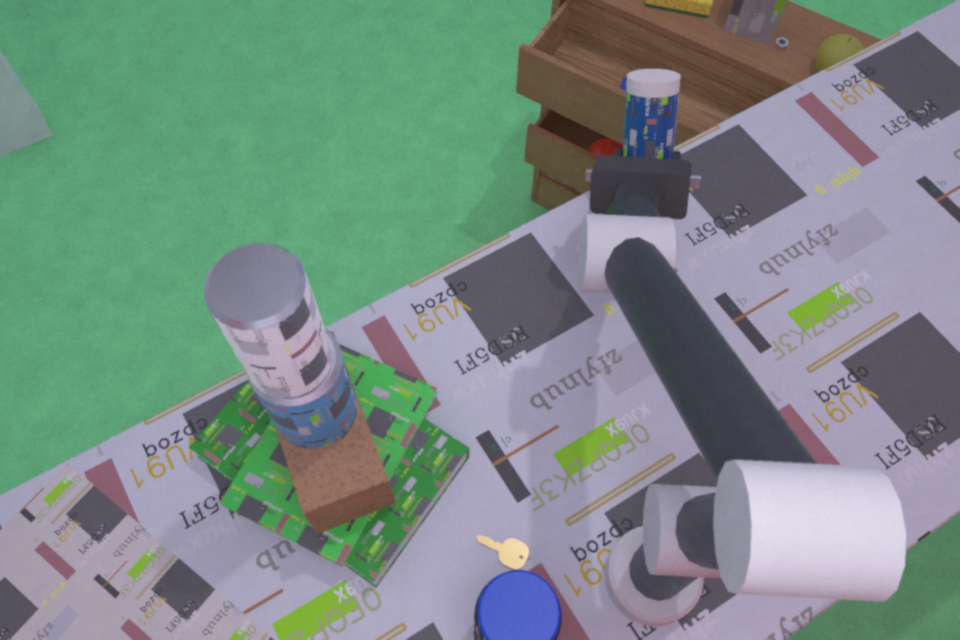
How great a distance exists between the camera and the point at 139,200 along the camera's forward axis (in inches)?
78.69

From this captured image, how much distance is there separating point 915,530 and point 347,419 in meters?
0.565

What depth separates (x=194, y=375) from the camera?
1.790 meters

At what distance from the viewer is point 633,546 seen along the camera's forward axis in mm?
771

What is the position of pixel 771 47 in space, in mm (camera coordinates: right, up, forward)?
(480, 448, 1365)

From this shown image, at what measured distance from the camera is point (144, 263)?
6.292ft

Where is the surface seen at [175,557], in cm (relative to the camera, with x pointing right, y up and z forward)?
(-29.3, -22.8, 79.7)

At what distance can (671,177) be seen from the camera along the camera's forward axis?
0.798 m

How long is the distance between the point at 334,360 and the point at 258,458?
0.211 m

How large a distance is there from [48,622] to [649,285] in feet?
2.059

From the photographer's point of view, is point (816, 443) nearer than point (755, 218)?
Yes

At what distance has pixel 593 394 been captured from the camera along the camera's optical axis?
879mm

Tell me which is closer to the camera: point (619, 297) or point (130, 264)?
point (619, 297)

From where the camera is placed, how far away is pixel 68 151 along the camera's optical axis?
6.774ft

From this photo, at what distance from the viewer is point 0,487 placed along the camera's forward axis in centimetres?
167.3

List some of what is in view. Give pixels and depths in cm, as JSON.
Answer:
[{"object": "key", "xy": [508, 551], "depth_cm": 79.9}]

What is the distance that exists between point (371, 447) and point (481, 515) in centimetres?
15.6

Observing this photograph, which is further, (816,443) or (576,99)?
(576,99)
